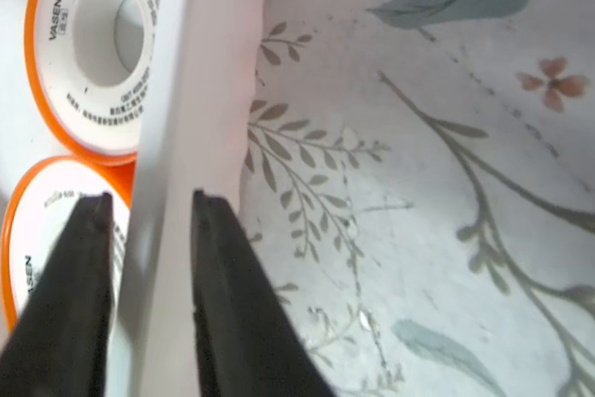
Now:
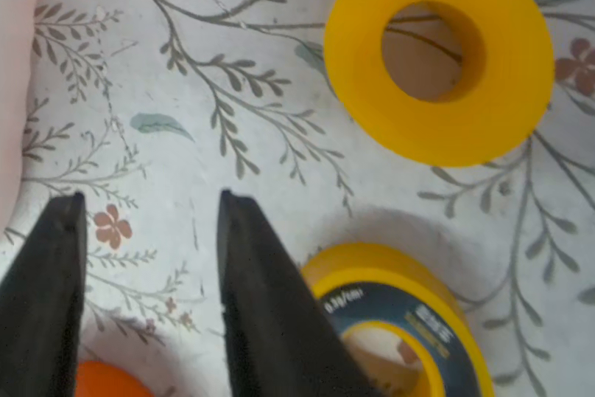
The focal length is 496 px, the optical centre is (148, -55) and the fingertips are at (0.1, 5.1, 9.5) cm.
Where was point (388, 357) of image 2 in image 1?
out of view
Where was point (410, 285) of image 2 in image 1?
out of view
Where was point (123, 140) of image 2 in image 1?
[378, 349]
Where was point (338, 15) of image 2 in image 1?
out of view
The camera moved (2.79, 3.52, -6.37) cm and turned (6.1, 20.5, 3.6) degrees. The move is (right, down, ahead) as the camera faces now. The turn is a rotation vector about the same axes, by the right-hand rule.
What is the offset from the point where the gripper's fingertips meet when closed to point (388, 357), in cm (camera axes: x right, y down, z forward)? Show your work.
Same point in image 1: out of view, so can't triangulate
Depth ≈ 15.3 cm
Right of the camera ≈ 7.4 cm
Down from the camera ≈ 11.9 cm
From the fingertips = (right, down, depth) - fingertips = (7.4, 11.9, 15.3) - (0.1, 5.1, 9.5) = (7.3, 6.8, 5.8) cm
Between the fingers? no
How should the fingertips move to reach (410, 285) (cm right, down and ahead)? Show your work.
Same point in image 1: out of view, so can't triangulate
Depth ≈ 14.2 cm
Right of the camera ≈ 7.5 cm
Down from the camera ≈ 9.1 cm
From the fingertips = (right, down, depth) - fingertips = (7.5, 9.1, 14.2) - (0.1, 5.1, 9.5) = (7.4, 4.0, 4.7) cm
Between the fingers? no
